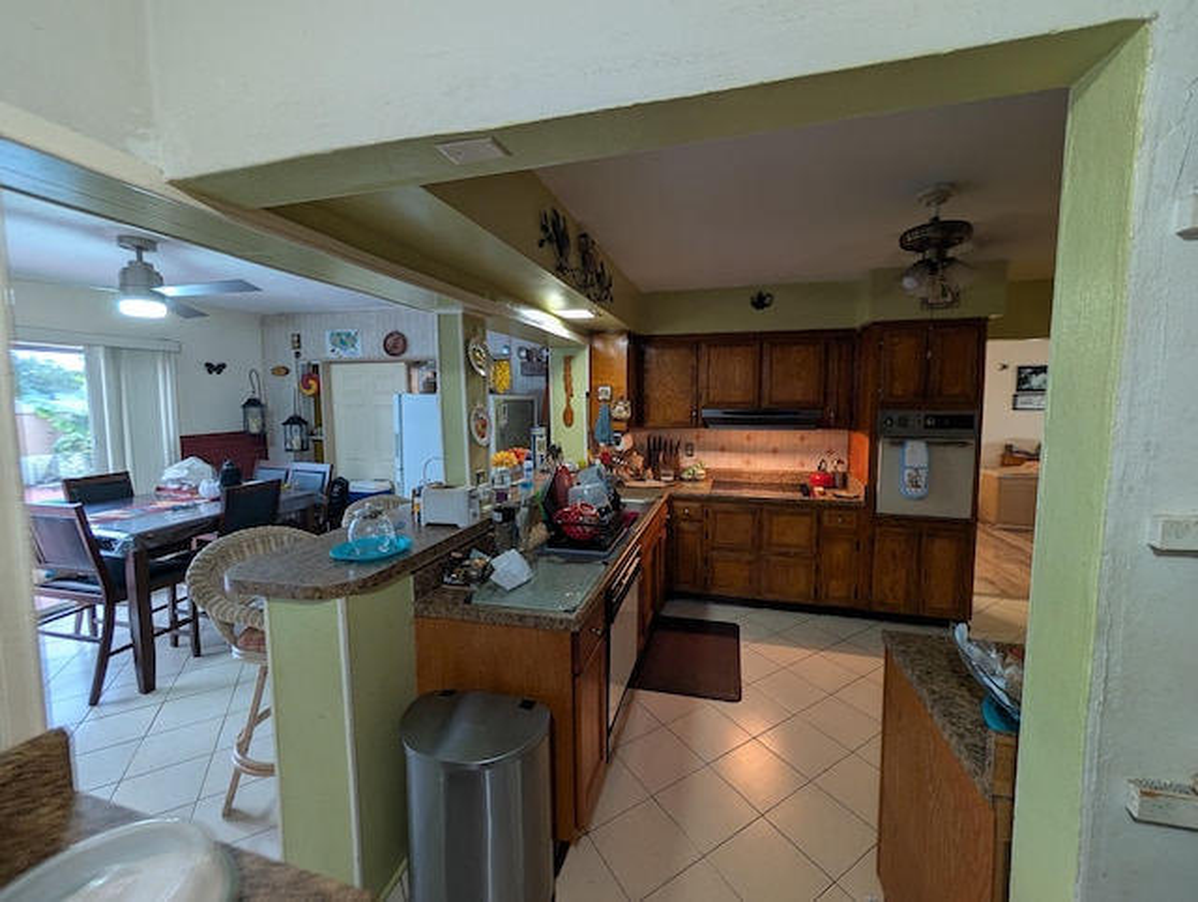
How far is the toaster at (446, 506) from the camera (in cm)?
219.3
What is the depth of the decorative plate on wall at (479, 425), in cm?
281.2
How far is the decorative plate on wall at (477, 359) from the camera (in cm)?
272.3
